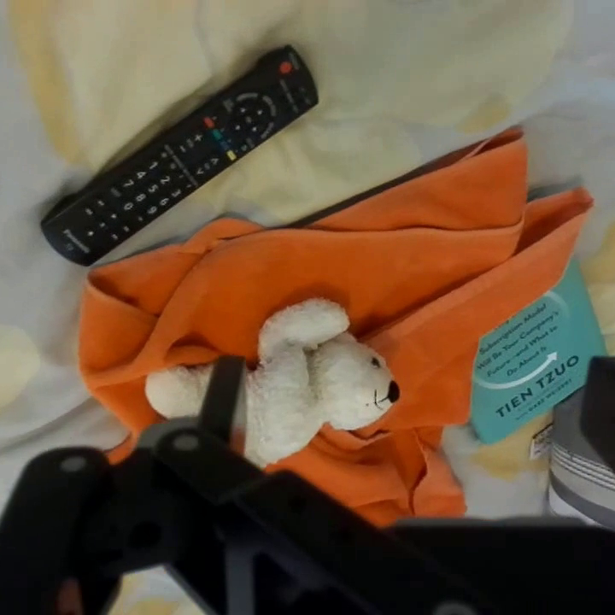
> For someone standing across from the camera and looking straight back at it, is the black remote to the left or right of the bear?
right
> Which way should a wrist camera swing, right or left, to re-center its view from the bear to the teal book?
right
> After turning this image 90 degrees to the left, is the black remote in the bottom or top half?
bottom
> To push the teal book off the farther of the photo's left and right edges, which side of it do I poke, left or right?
right
